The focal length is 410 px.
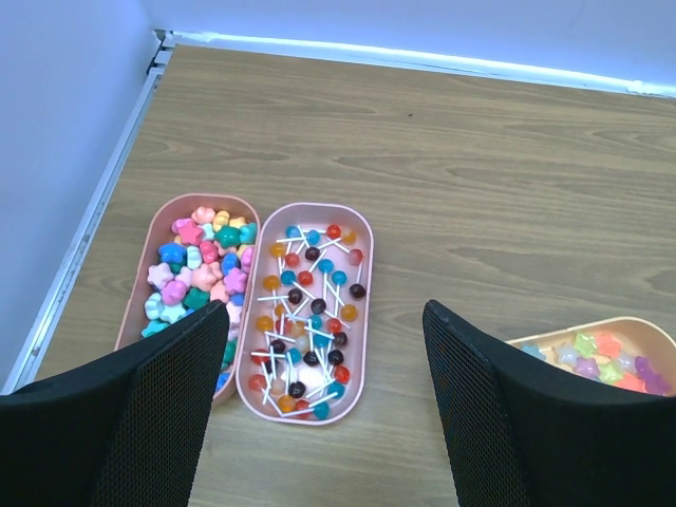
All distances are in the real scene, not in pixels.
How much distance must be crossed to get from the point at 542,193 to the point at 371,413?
0.285m

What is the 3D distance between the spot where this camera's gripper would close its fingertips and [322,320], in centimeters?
22.8

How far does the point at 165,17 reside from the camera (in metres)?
0.539

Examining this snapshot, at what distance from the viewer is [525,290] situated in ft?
1.286

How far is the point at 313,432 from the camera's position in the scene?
0.348m

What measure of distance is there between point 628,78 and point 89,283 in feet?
2.149

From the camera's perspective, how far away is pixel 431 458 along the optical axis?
1.110ft

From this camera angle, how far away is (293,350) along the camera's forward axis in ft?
1.176

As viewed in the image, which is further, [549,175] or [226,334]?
[549,175]

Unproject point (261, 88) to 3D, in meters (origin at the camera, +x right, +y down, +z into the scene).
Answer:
(-0.095, -0.205, 0.495)

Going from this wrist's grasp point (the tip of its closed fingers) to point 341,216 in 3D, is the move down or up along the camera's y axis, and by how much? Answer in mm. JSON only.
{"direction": "up", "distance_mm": 59}

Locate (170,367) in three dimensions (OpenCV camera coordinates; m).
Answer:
(-0.042, 0.027, 0.101)

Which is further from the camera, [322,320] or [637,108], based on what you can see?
[637,108]

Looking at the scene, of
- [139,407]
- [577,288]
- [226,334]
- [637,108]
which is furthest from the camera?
[637,108]

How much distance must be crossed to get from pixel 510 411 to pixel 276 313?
1.027ft

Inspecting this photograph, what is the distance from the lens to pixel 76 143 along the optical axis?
44.8 cm

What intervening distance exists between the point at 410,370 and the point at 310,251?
142 millimetres

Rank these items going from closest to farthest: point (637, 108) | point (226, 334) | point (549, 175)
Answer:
point (226, 334), point (549, 175), point (637, 108)

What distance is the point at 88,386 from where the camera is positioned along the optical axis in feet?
0.247

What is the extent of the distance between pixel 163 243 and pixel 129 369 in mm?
331

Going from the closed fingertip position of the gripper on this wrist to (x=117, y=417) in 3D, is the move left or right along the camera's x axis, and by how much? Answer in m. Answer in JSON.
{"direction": "left", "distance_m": 0.036}

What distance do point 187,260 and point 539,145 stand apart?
391 mm

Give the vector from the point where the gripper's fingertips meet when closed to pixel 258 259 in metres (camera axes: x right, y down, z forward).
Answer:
(-0.066, -0.018, 0.213)

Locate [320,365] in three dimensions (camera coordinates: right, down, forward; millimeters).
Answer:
(-18, 93, 359)

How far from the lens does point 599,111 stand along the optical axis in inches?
18.63

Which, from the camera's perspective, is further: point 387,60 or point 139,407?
point 387,60

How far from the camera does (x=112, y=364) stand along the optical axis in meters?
0.089
